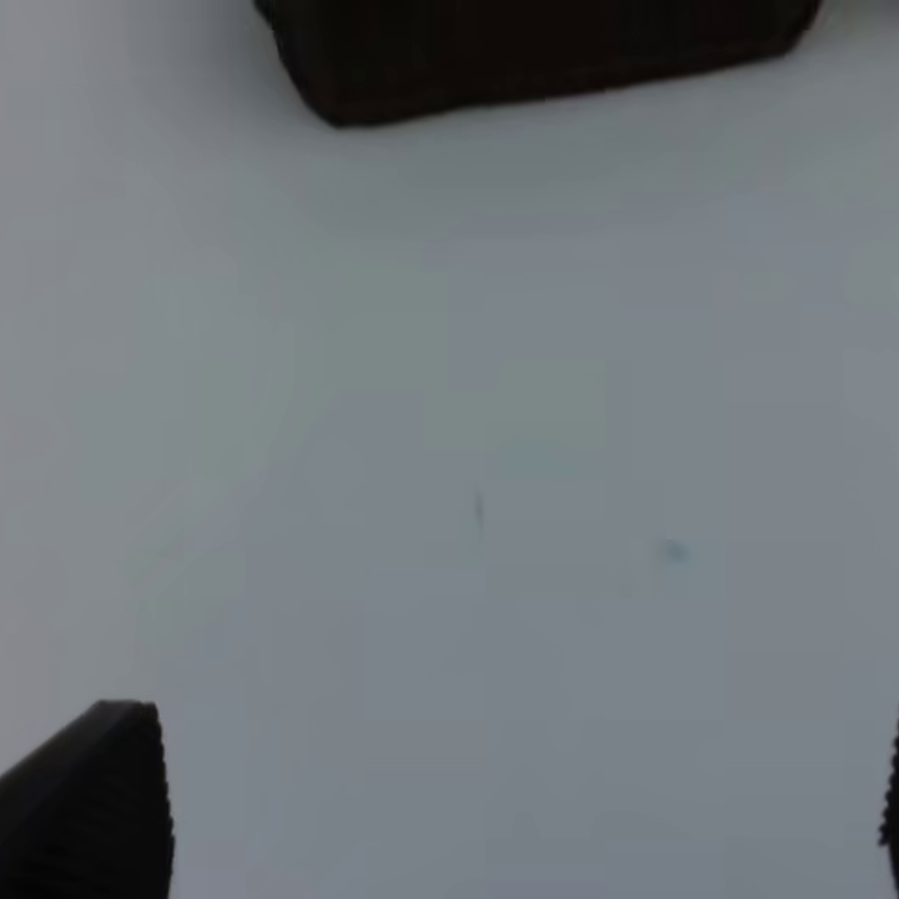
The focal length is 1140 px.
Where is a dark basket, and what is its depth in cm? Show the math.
Position in the image: (523, 45)
Endpoints: (283, 63), (742, 63)
Size in pixels = 742 − 283 = 459 px
Physical size ≈ 21.1 cm
Distance from the camera = focal length × physical size ÷ size in pixels = 1140 × 21.1 ÷ 459 = 52.4 cm
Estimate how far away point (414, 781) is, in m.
0.37
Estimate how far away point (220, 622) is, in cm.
40.0
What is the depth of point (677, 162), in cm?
50.8
